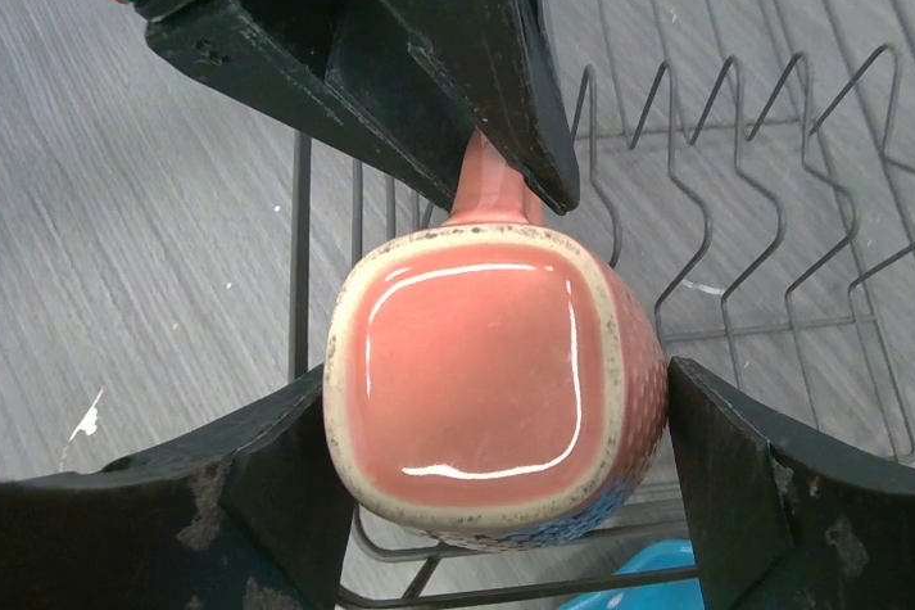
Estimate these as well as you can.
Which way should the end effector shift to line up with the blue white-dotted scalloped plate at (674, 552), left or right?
right
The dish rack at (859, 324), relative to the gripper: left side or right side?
right
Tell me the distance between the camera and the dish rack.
~27.4cm
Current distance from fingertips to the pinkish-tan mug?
~6.4cm
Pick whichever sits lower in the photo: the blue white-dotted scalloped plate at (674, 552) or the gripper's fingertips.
the blue white-dotted scalloped plate at (674, 552)
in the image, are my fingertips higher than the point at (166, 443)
yes
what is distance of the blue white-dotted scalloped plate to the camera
~22.2cm
